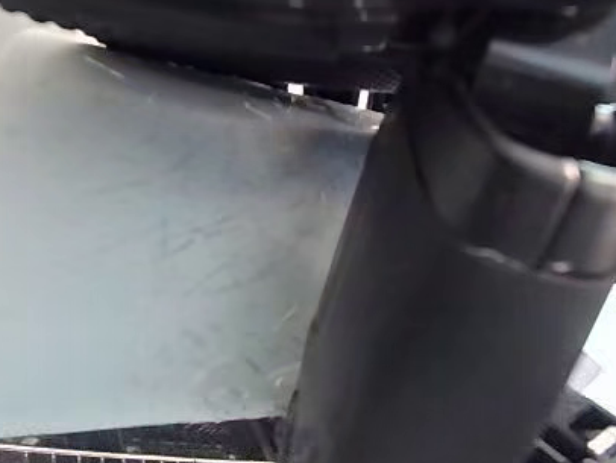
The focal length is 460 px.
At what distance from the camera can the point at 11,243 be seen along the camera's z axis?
0.233 ft

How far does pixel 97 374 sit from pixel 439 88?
6.8 cm

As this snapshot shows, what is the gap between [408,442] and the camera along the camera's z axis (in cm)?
6.3

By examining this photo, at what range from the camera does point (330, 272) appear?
0.070 m

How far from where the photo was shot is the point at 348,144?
7.6 cm

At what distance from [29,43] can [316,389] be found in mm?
67

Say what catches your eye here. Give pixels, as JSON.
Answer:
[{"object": "pale grey dish", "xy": [137, 254]}]

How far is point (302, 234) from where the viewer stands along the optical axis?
0.077 metres

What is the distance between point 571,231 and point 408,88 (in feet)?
0.083

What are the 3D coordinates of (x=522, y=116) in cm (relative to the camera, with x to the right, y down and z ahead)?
(2.5, -1.3, 5.1)

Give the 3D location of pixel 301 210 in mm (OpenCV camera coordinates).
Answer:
(-1, -4, 77)

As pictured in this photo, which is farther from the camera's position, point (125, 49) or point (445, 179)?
point (125, 49)

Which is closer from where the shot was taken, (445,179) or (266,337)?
(445,179)

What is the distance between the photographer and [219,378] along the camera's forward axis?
83 millimetres

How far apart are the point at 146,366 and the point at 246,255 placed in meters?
0.025

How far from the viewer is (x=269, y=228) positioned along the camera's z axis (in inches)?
3.03

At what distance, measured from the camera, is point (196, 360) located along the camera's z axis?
3.18 inches
